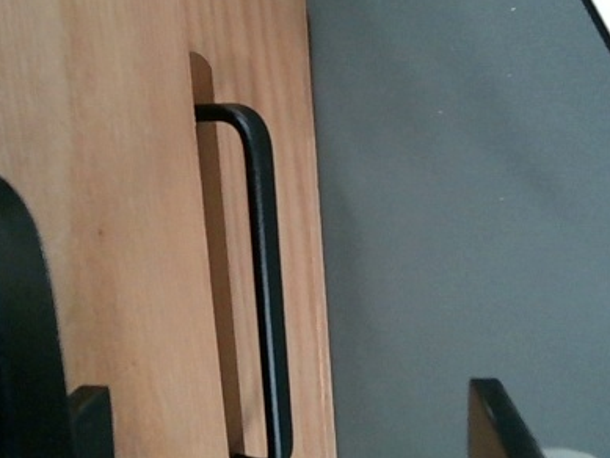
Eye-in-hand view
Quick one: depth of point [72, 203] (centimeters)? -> 16 cm.
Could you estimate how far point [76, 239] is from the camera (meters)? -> 0.16 m.
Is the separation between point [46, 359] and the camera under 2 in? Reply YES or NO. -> NO.
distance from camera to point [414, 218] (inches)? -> 14 in.
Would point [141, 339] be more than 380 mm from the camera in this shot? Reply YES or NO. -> NO.
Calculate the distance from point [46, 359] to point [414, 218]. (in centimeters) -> 28 cm.
